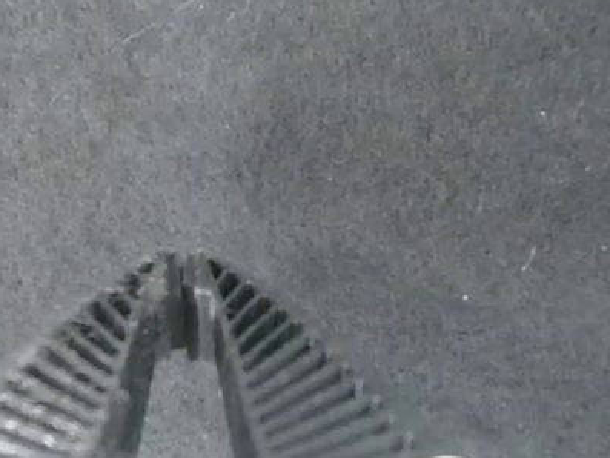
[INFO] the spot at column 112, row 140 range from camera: 144 mm.
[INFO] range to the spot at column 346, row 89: 139 mm.
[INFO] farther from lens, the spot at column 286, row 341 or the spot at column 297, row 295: The spot at column 297, row 295.
